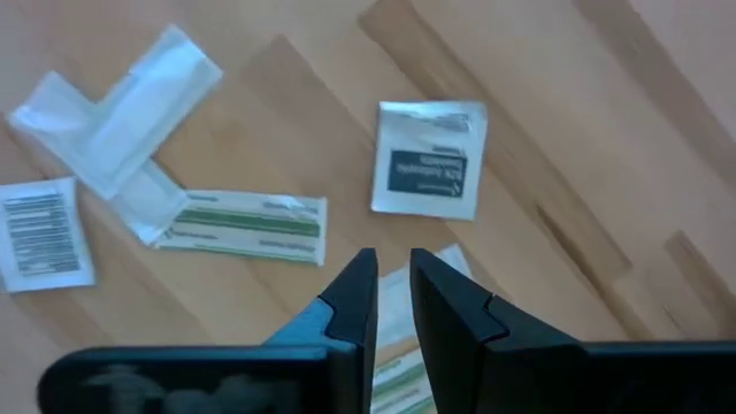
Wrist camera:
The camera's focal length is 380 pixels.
(1) Horizontal direction for moving the green-striped packet at (x=269, y=225) to the white packet at (x=430, y=131)? (left/right)
Solution: right
(2) Ignoring horizontal offset, is the white packet at (x=430, y=131) down or up from the green-striped packet at (x=269, y=225) in the frame?
Solution: up
